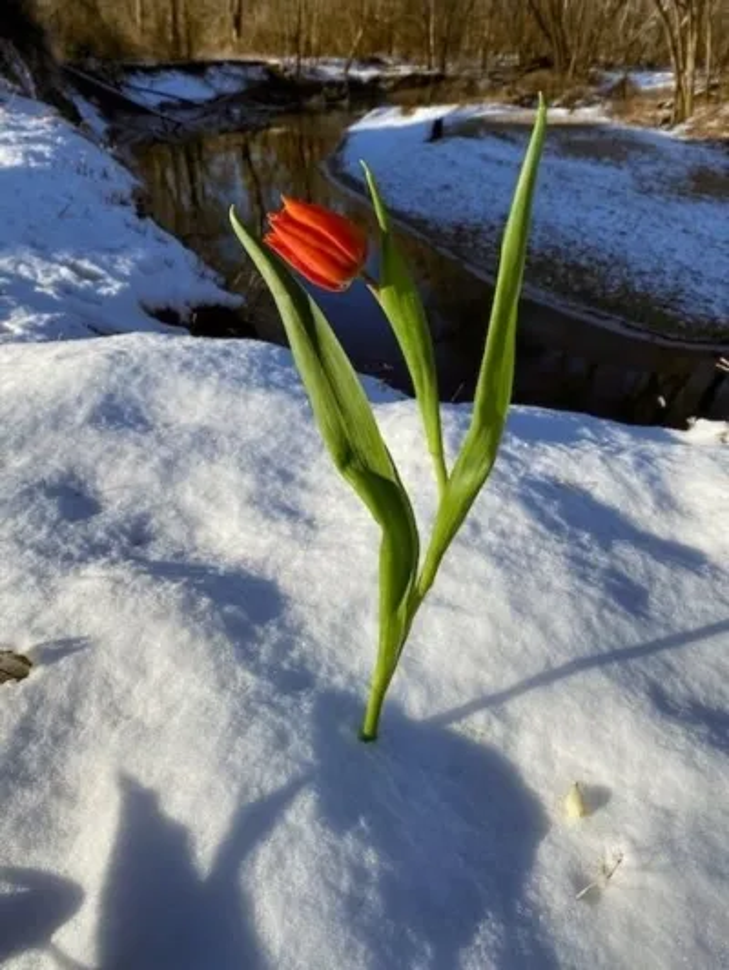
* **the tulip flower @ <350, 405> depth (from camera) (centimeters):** 53.3
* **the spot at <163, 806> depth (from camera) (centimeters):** 55.2
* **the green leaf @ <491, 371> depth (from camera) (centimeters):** 52.3
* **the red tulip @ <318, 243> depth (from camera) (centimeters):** 48.8
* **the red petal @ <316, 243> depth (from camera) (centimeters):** 48.8
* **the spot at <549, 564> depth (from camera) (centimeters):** 72.0
